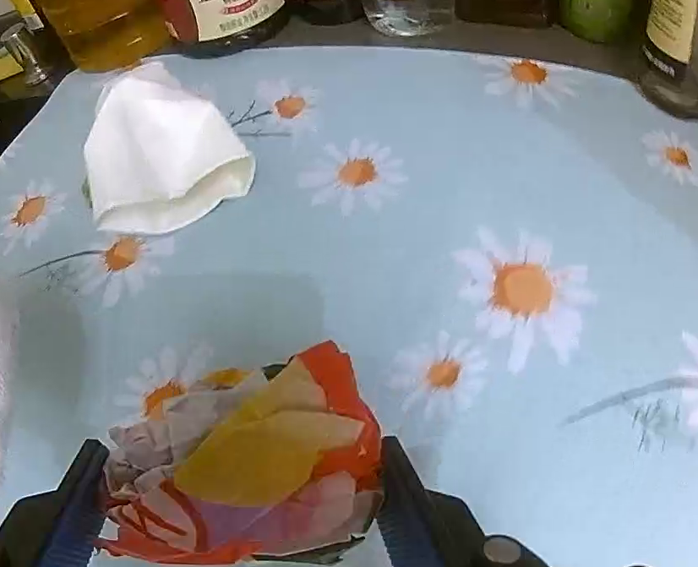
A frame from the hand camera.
For the point at x=395, y=46 and the crumpled wrapper at x=249, y=446, which is farther from the camera? Use a full sentence. Answer: When the point at x=395, y=46 and the crumpled wrapper at x=249, y=446 are compared by camera distance, the farther is the point at x=395, y=46.
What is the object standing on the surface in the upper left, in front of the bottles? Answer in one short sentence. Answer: It is a white, cup-like object that looks crumpled and is tipped upside down.
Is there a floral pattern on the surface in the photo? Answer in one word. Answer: Yes
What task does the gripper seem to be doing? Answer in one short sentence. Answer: It seems to be picking up or moving a crumpled, colorful piece of paper or wrapper.
How far is it from the point at x=395, y=46 over to the crumpled wrapper at x=249, y=446? Use a full sentence. Answer: The distance of the point at x=395, y=46 from the crumpled wrapper at x=249, y=446 is about 308 mm.
